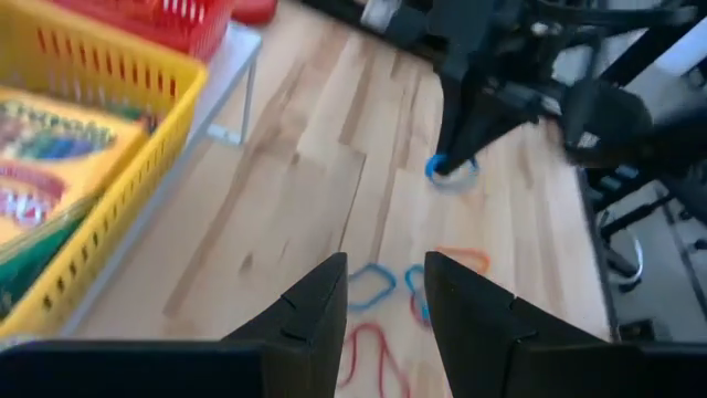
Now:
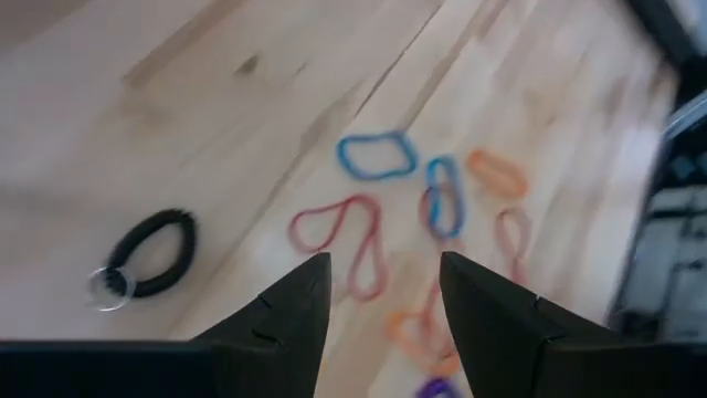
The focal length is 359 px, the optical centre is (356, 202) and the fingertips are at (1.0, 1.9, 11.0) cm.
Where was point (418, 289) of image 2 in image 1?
[438, 387]
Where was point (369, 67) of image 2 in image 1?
[331, 222]
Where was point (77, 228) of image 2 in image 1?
out of view
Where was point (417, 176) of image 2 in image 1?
[399, 289]
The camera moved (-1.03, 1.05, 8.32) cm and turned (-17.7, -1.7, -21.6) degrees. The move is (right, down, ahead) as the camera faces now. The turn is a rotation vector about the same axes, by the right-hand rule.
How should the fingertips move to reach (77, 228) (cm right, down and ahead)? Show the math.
Same point in image 1: out of view, so can't triangulate
Depth by eye ~ 20.3 cm
Right of the camera ~ -16.0 cm
Down from the camera ~ 1.5 cm
From the fingertips = (right, down, depth) - fingertips = (-16.0, 1.5, 20.3) - (1.0, 1.9, 11.0) = (-17.0, -0.4, 9.3) cm
Between the fingers? no
